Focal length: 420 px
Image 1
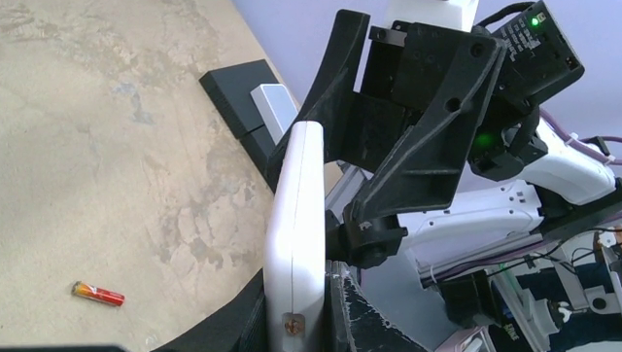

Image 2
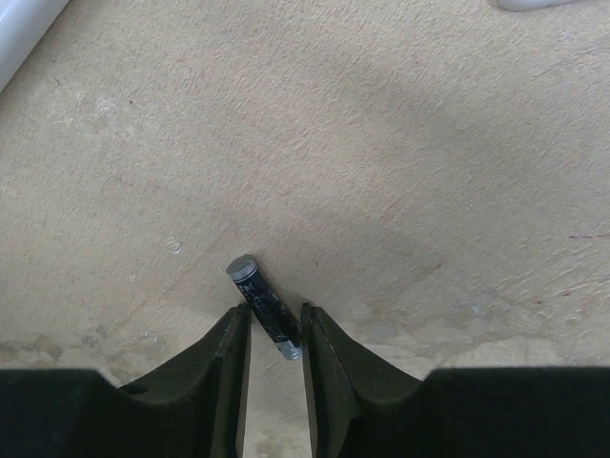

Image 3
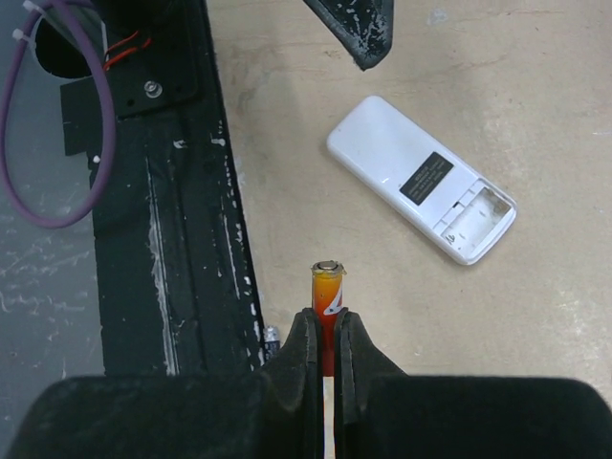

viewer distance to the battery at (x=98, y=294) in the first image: 36.4 centimetres
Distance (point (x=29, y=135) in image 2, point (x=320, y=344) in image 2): 11.0 centimetres
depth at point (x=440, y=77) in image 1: 25.4 centimetres
